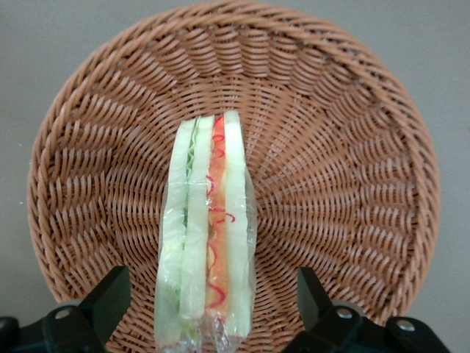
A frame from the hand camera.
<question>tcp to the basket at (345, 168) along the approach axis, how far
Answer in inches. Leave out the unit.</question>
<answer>3.1</answer>
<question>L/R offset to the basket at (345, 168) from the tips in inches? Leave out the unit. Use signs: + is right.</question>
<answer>+4.0</answer>
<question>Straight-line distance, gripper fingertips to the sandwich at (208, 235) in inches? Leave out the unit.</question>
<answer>1.0</answer>
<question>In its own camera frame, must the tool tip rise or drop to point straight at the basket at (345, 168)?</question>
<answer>up</answer>
